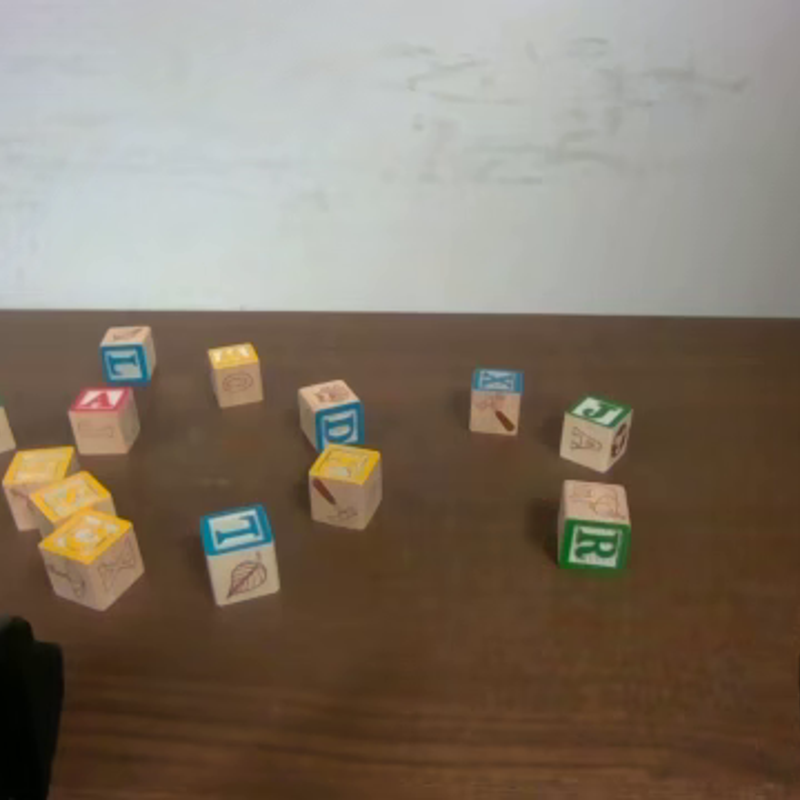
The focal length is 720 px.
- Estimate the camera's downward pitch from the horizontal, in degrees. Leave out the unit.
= 30
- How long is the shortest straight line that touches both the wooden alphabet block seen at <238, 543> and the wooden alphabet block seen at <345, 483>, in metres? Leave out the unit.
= 0.038
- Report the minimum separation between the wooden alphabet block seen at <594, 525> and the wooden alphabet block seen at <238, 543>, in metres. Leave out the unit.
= 0.132
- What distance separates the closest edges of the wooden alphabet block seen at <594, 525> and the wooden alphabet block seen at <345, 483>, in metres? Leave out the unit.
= 0.093
